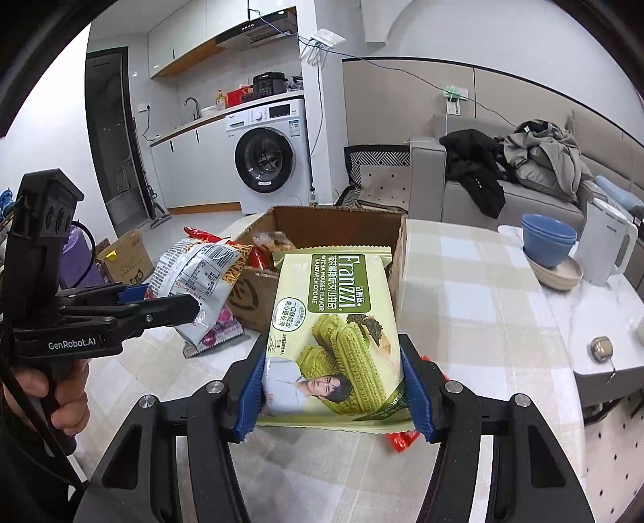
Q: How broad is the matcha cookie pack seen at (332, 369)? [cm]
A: I'd put it at 5.3 cm.
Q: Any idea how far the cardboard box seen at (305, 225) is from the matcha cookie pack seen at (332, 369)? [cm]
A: My estimate is 33.8 cm.
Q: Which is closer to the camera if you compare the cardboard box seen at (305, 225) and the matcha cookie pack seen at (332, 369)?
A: Looks like the matcha cookie pack.
